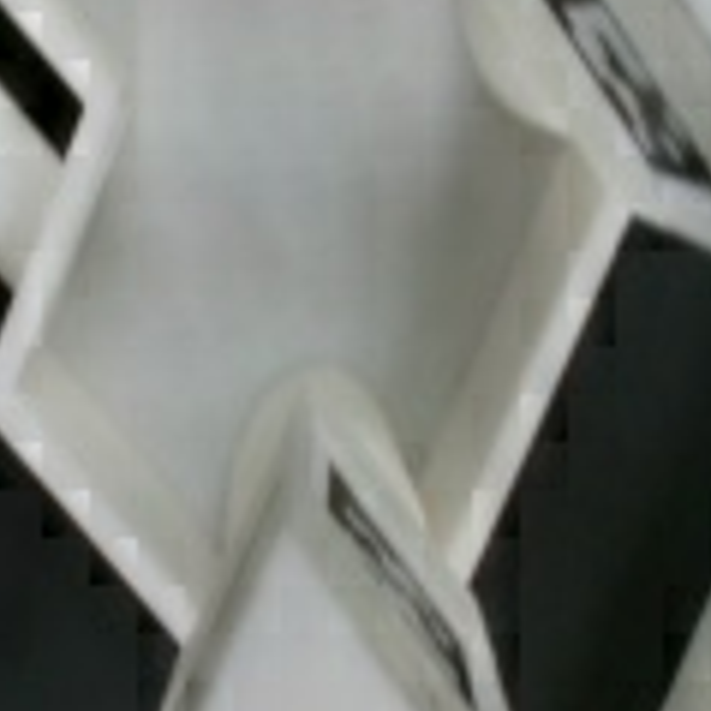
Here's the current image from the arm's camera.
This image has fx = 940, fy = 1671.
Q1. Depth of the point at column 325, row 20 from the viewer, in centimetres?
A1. 16.5 cm

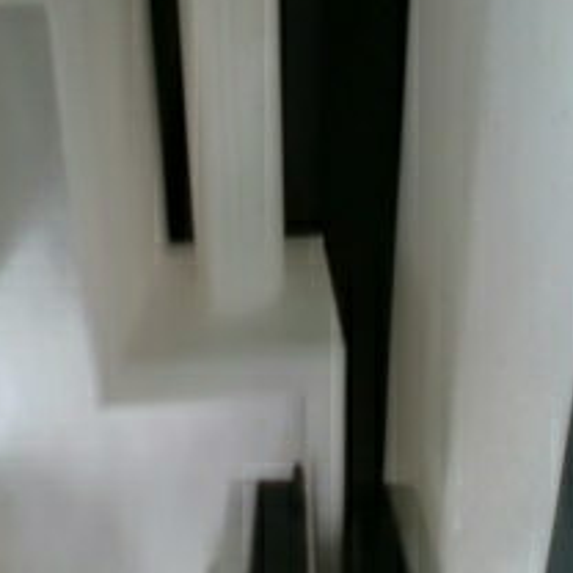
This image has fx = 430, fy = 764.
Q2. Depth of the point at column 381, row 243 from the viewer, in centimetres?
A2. 9.2 cm

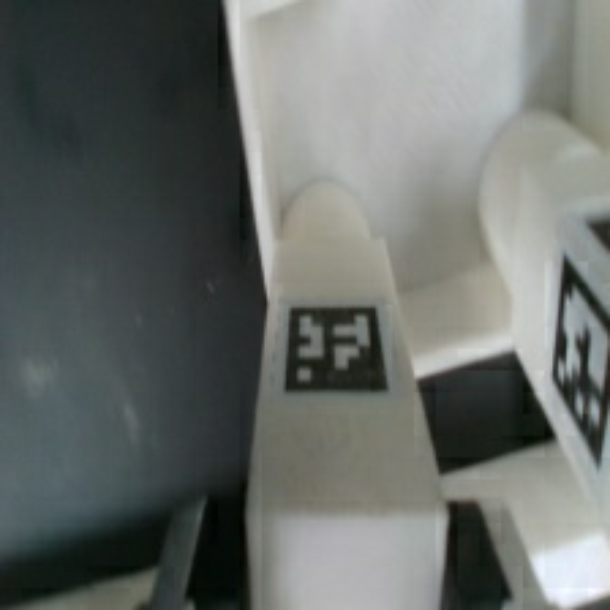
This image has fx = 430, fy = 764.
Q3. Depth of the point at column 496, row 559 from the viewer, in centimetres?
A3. 7.2 cm

